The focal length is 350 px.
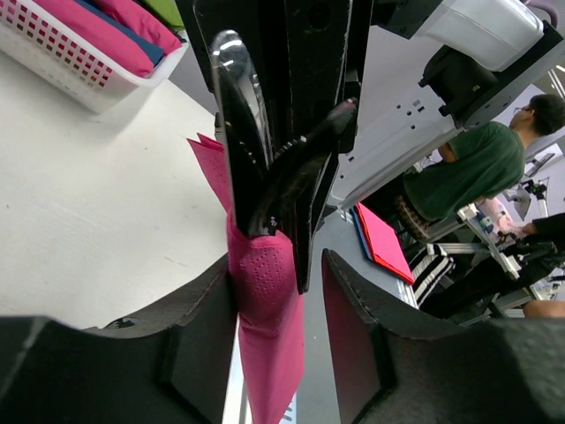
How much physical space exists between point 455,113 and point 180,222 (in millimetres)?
380

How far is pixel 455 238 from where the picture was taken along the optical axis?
3.608 meters

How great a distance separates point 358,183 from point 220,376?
1.302 feet

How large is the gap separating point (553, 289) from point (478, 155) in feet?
5.977

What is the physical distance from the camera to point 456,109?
403 mm

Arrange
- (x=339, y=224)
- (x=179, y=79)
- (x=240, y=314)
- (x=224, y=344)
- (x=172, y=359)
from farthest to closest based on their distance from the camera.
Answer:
(x=339, y=224)
(x=179, y=79)
(x=240, y=314)
(x=224, y=344)
(x=172, y=359)

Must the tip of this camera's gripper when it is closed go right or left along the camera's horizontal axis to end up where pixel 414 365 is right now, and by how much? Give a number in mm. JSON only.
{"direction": "right", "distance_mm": 20}

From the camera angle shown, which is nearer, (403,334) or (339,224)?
(403,334)

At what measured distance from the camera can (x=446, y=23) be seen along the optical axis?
26.5 cm

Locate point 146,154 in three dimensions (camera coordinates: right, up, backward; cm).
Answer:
(-20.5, 9.4, -51.3)

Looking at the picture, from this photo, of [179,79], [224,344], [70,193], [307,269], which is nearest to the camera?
[224,344]

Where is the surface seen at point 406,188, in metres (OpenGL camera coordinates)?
(0.811, 0.192, -2.300)

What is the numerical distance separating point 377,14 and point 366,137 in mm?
254

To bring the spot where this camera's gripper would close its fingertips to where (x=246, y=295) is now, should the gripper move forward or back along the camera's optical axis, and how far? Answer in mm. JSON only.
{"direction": "back", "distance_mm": 26}

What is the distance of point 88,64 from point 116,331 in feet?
1.478

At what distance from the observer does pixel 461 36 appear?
0.287 m

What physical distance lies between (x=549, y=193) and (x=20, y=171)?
3860 mm

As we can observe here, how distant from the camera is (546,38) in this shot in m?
0.334

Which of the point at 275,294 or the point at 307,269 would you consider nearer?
the point at 275,294

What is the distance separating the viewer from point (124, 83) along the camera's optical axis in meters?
0.425

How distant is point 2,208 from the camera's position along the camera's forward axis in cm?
32.5

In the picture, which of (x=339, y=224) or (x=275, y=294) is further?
(x=339, y=224)

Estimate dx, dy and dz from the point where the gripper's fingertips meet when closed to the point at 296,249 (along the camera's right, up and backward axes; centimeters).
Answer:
(0.7, 0.3, -0.2)

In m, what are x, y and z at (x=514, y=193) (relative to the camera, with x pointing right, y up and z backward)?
(2.192, 0.225, -3.273)

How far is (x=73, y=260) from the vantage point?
348 mm

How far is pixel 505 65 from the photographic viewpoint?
1.156ft

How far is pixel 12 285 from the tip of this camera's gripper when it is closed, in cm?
28.0
